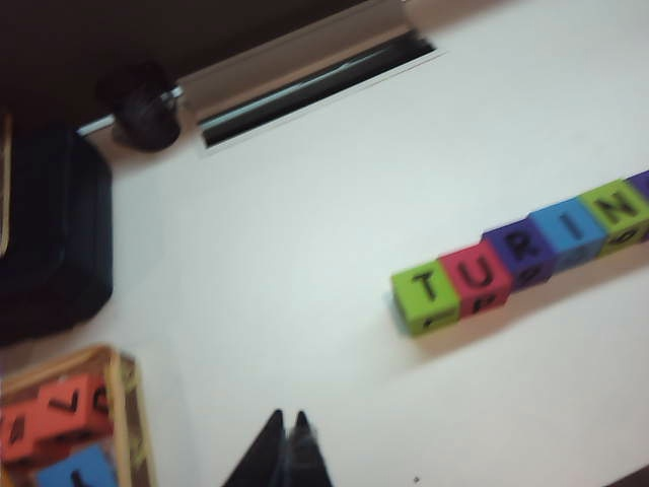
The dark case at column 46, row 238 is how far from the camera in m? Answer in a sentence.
The dark case at column 46, row 238 has a depth from the camera of 0.498m.
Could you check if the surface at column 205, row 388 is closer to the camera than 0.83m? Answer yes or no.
Yes.
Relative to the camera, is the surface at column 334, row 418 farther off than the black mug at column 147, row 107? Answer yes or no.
No.
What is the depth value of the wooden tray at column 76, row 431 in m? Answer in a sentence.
The distance from the camera to the wooden tray at column 76, row 431 comes out to 0.422m.
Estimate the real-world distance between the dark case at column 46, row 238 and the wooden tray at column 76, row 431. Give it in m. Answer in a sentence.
In the real scene, the dark case at column 46, row 238 and the wooden tray at column 76, row 431 are separated by 0.206m, point to point.
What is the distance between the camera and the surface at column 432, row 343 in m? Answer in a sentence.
Seen from the camera, the surface at column 432, row 343 lies at a depth of 0.452m.
